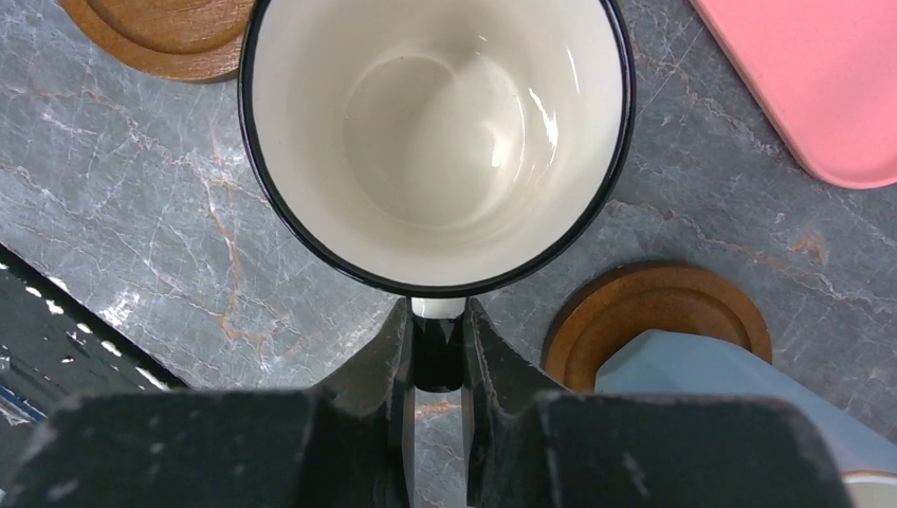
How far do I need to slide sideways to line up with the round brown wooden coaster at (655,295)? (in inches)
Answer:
It comes to 3.9 in right.
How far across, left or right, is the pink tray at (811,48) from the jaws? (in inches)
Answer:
Estimate: 6.2 in right.
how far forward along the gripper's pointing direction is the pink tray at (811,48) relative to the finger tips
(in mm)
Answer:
That'd be 108 mm.
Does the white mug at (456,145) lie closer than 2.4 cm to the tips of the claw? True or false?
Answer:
false
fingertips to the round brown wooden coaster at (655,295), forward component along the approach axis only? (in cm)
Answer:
Estimated 3.8 cm.
